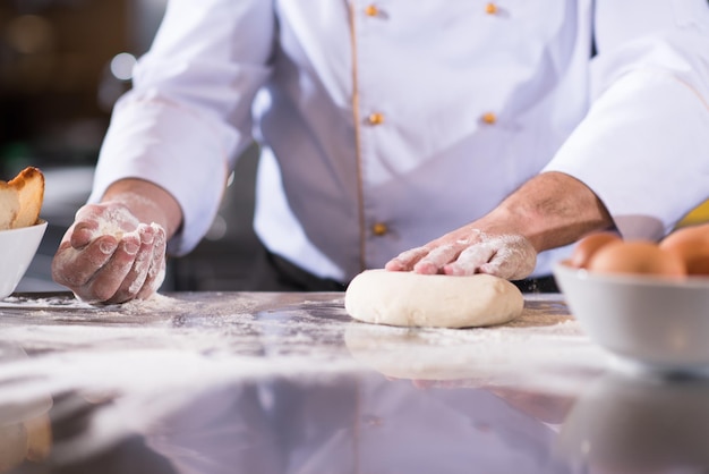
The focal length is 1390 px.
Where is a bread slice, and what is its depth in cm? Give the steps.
Location: (28, 196)
Edges: (25, 226), (31, 167)
Apparent size = sqrt((31 - 25)^2 + (226 - 167)^2) = 59 px
Physical size: about 5.0 cm
Depth = focal length * physical size / apparent size = 1390 * 5.0 / 59 = 117.8 cm
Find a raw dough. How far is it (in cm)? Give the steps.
Location: (433, 301)
Edges: (344, 296), (523, 303)
Apparent size = sqrt((523 - 344)^2 + (303 - 296)^2) = 179 px
Physical size: about 14.4 cm
Depth = focal length * physical size / apparent size = 1390 * 14.4 / 179 = 111.8 cm
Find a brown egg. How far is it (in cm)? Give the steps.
Location: (637, 260)
Edges: (592, 256), (683, 263)
Apparent size = sqrt((683 - 592)^2 + (263 - 256)^2) = 91 px
Physical size: about 6.1 cm
Depth = focal length * physical size / apparent size = 1390 * 6.1 / 91 = 93.2 cm
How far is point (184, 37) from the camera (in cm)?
162.4
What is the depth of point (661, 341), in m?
0.93
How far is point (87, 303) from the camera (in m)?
1.23
